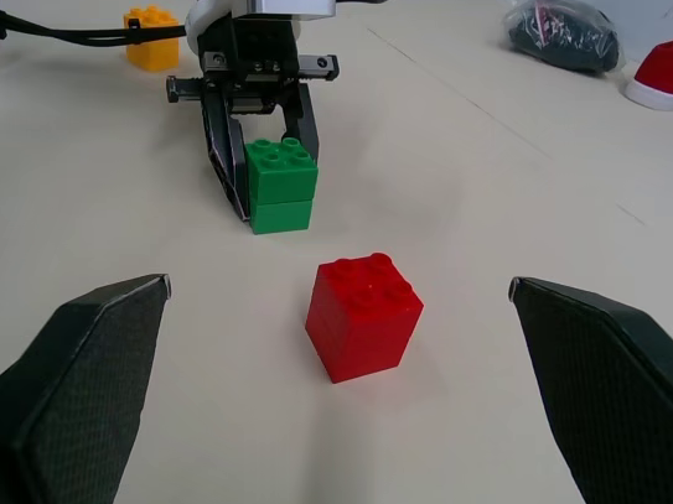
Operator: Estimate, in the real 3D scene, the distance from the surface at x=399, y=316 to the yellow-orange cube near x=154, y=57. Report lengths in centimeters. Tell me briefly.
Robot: Estimated: 31.0 centimetres.
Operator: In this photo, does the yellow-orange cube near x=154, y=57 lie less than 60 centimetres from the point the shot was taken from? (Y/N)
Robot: Y.
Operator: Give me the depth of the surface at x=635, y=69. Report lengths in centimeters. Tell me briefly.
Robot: Close to 68.1 centimetres.
